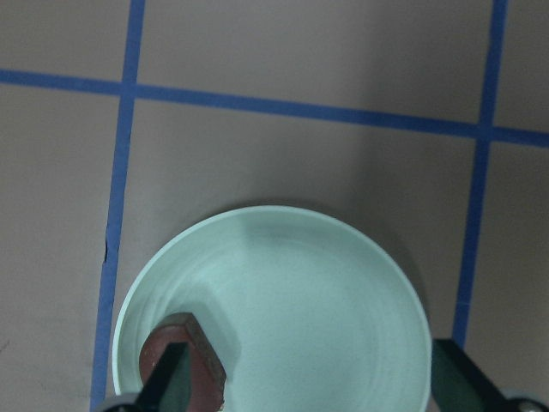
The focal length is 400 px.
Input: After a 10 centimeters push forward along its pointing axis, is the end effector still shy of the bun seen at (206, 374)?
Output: No
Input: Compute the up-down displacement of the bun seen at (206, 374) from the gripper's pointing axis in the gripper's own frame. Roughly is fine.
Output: Down: 5 centimeters
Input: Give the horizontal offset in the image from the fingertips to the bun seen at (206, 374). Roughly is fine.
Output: Left: 5 centimeters
